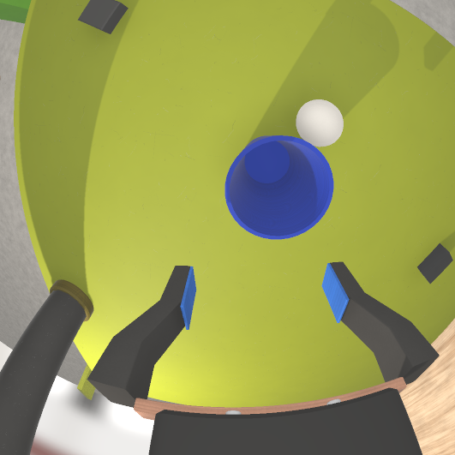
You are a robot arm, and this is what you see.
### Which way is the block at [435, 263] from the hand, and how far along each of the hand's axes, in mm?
Should be 287 millimetres to the right, 82 millimetres down and 90 millimetres forward.

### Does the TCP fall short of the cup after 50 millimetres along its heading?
yep

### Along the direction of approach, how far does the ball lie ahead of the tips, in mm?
Roughly 70 millimetres ahead of the tips.

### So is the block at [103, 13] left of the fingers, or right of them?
Left, as far as I can tell.

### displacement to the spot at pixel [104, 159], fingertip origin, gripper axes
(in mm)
I'd say 160 millimetres to the left, 57 millimetres up and 117 millimetres forward.

